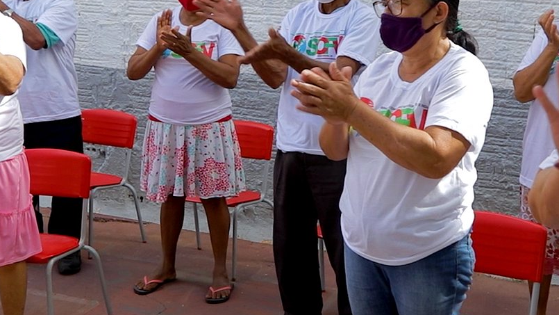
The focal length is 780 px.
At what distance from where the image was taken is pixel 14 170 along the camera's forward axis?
3.65 meters

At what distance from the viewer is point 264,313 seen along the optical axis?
4.38 metres

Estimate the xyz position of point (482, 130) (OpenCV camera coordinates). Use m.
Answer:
(0.62, -0.08, 2.36)

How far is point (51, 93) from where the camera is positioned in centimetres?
488

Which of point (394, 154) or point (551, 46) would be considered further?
point (551, 46)

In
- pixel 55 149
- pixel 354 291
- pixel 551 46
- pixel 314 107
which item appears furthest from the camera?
pixel 55 149

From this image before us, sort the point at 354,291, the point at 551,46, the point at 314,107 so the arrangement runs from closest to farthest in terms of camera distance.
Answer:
the point at 314,107, the point at 354,291, the point at 551,46

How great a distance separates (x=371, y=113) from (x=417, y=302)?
0.66 m

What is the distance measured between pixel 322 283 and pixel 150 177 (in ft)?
4.00

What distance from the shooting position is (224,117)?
453 cm

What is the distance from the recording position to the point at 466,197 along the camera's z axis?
2.48 metres

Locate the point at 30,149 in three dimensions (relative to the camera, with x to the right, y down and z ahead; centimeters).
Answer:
(-140, -5, 462)

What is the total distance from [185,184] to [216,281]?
587 millimetres

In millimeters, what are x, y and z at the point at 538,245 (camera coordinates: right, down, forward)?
(979, 333, 2901)

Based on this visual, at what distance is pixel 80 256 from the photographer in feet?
17.2

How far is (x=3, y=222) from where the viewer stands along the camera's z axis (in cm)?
361

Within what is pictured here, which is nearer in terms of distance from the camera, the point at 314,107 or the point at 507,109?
the point at 314,107

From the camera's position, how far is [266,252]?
559 centimetres

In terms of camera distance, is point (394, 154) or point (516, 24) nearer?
point (394, 154)

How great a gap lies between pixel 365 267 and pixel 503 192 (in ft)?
9.26

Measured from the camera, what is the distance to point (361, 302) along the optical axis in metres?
2.53

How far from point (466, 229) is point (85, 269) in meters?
3.25

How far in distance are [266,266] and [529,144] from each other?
2.14 m
